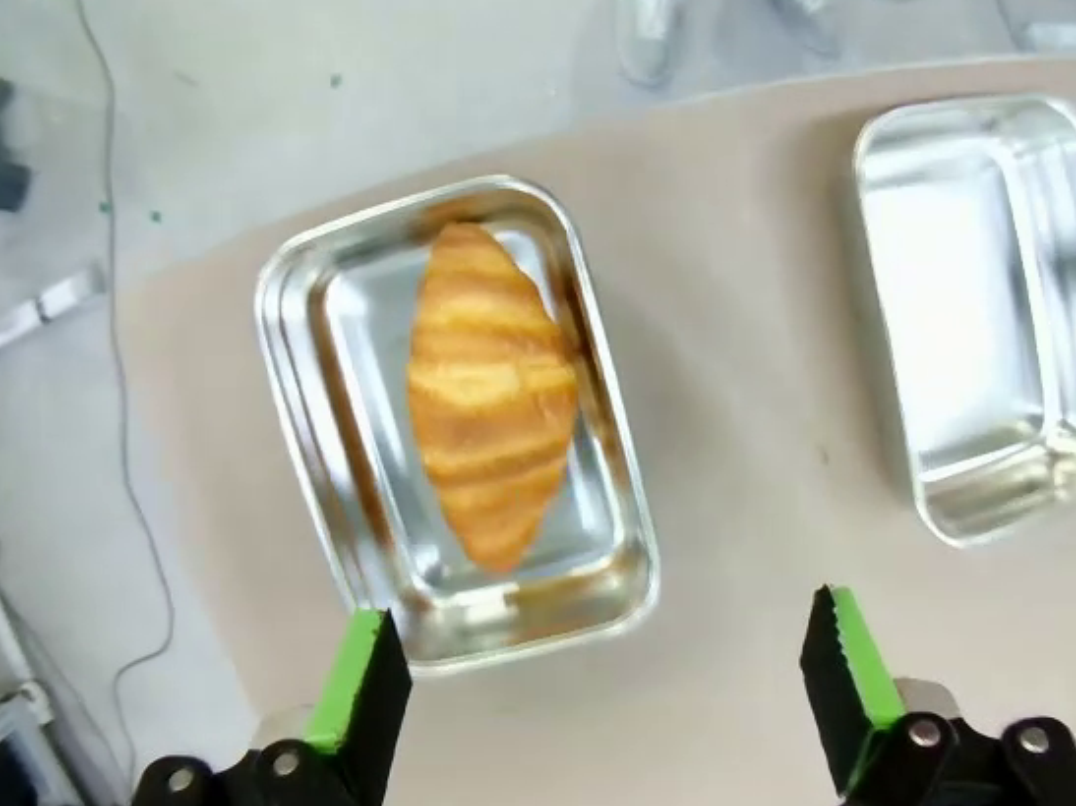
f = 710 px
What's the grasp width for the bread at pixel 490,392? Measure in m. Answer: 0.068
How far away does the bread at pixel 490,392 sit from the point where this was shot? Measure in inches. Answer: 10.6
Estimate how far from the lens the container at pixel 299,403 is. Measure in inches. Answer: 10.9
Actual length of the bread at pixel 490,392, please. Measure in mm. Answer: 129
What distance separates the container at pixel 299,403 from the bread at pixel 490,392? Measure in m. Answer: 0.079
